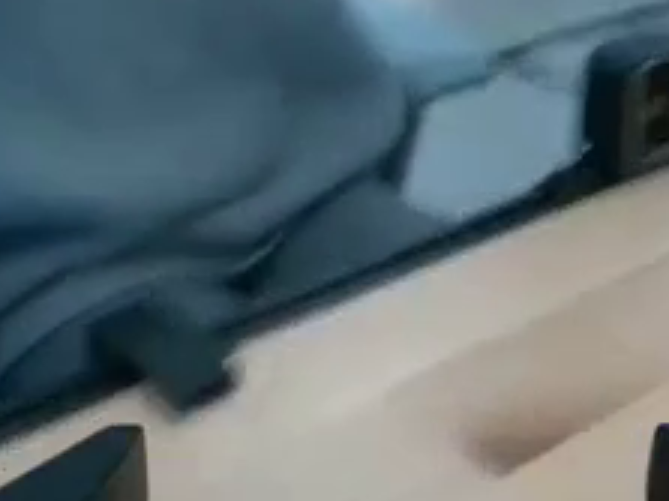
Prompt: does the spot at <388, 454> exceed 0.2 metres in distance from the camera
Yes or no?
Response: Yes.

Prompt: Would you say the spot at <496, 478> lies more than 0.5 metres from where the camera is? Yes or no?
Response: No.

Prompt: What distance separates the spot at <466, 427> from the spot at <496, 478>? Give it in metres.
Response: 0.02 metres.

Prompt: What's the z-distance of the spot at <466, 427> from the camera? Give it in metres.
Response: 0.28 metres.

Prompt: Is the camera closer to the spot at <343, 292> than to the spot at <199, 391>? Yes or no?
Response: No.

